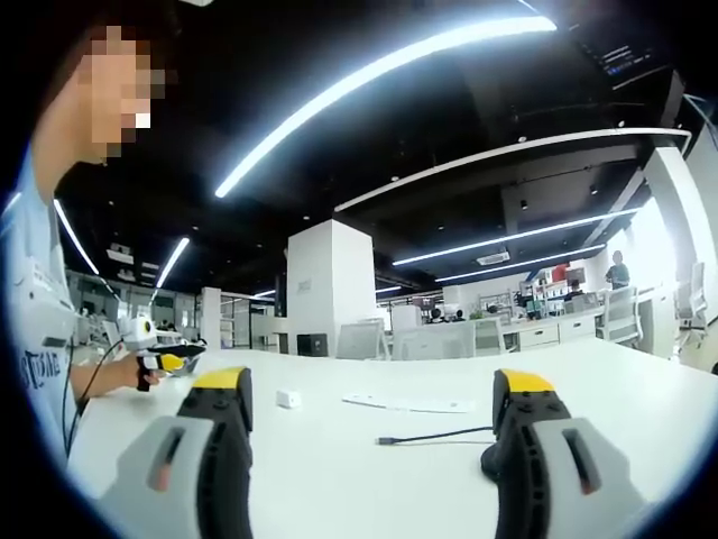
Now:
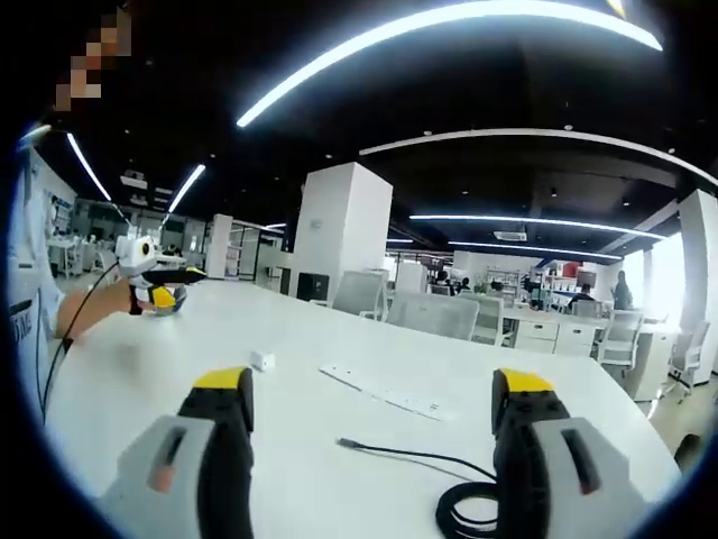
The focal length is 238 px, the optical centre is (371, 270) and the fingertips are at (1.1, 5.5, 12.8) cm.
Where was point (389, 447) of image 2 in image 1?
[424, 435]
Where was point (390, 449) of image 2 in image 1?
[426, 436]
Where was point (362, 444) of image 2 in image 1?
[399, 438]
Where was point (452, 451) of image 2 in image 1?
[484, 424]
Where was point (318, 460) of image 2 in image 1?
[362, 459]
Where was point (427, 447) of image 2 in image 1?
[460, 427]
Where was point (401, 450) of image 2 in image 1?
[436, 435]
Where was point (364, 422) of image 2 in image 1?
[394, 427]
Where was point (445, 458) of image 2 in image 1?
[481, 429]
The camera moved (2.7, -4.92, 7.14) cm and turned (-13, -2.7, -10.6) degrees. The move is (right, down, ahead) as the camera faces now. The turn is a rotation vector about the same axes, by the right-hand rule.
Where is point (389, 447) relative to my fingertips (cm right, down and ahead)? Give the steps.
Same point in image 1: (424, 435)
Lens distortion: significant, but it mostly cancels in the depth
With the camera's turn undone = (424, 435) rotated by (13, 2.7, 10.6) degrees = (406, 373)
Shift in y = 373 − 447 = -74 px
Pixels from centre = 373 − 270 = 103 px
Depth = (focal length × move down − pixels from centre × move ahead) ÷ shift = (238 × (-4.92) − 103 × 7.14) ÷ (-74) = (-1170.96 − 735.42) ÷ (-74) = -1906.38 ÷ (-74) = 25.8 cm
Right of the camera ≈ 2.5 cm
Down from the camera ≈ 24.4 cm
Offset = (right, down, depth) − fingertips = (2.5, 24.4, 25.8) − (1.1, 5.5, 12.8) = (1.4, 18.9, 13.0) cm
Would closing now pinch that exact spot? no
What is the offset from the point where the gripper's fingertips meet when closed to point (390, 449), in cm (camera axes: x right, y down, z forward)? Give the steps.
Same point in image 1: (426, 436)
Lens distortion: too large to triangulate
Depth by eye ≈ 23.5 cm
Right of the camera ≈ 2.5 cm
Down from the camera ≈ 22.5 cm
Offset = (right, down, depth) − fingertips = (2.5, 22.5, 23.5) − (1.1, 5.5, 12.8) = (1.4, 17.0, 10.7) cm
Would closing now pinch that exact spot? no
